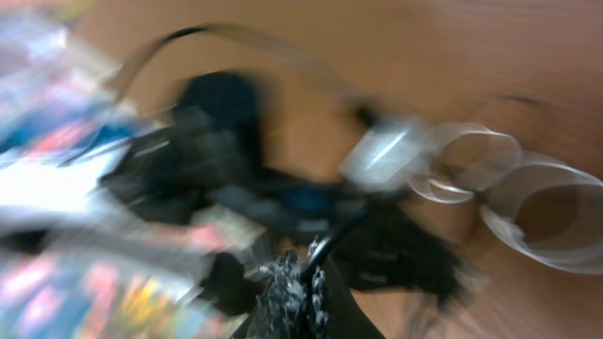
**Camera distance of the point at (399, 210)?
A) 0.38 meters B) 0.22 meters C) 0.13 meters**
B

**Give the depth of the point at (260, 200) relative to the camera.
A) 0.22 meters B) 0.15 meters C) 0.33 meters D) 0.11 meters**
A

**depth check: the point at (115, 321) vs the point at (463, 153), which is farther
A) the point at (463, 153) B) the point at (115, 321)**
B

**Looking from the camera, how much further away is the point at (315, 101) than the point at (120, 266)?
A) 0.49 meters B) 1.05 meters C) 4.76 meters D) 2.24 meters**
A

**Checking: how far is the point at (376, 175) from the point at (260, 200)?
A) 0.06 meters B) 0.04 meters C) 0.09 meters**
C

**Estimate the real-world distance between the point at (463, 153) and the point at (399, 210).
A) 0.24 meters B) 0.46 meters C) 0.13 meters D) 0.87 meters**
A

